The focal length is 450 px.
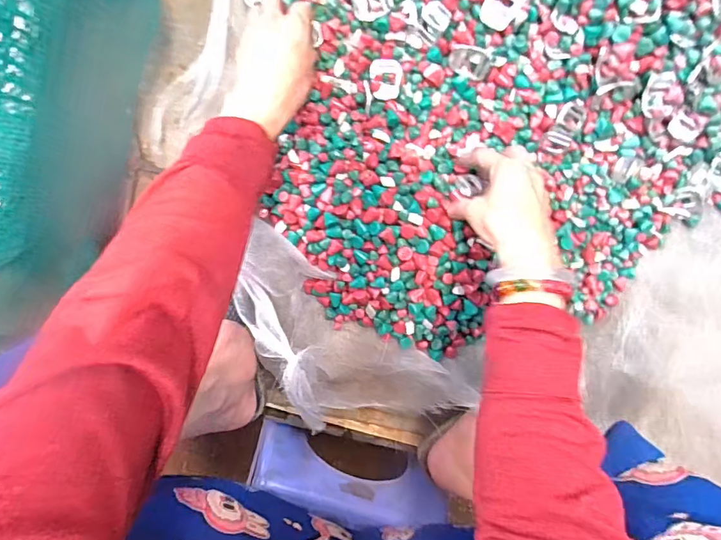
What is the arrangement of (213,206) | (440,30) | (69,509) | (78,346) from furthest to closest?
(440,30) → (213,206) → (78,346) → (69,509)

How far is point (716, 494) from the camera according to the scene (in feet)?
1.083

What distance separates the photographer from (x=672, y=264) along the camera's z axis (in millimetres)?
513

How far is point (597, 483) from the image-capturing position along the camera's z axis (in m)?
0.281

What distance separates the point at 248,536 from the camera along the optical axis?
1.129 feet

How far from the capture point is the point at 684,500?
33.1 centimetres

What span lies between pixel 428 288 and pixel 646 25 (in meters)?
0.308

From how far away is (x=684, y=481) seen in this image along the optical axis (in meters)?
0.347

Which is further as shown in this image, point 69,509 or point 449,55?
point 449,55

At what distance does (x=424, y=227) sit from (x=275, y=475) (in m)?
0.317

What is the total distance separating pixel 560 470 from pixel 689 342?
1.141 ft

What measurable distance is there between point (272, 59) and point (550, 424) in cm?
35.1

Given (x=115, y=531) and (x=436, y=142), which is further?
(x=436, y=142)

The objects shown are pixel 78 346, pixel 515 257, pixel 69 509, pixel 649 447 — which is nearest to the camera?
pixel 69 509

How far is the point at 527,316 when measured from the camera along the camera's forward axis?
0.328 m

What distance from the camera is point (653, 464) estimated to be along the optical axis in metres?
0.366

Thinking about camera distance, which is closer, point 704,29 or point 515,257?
point 515,257

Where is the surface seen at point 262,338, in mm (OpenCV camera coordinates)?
(-96, 66, 435)

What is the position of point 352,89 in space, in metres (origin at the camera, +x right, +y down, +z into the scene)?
(-0.009, -0.193, 0.479)

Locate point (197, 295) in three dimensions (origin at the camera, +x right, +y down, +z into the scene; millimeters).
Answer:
(-98, 15, 265)

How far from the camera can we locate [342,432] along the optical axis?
53.7 centimetres

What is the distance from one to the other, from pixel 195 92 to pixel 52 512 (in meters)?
0.391

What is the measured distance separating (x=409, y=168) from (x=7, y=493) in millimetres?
393
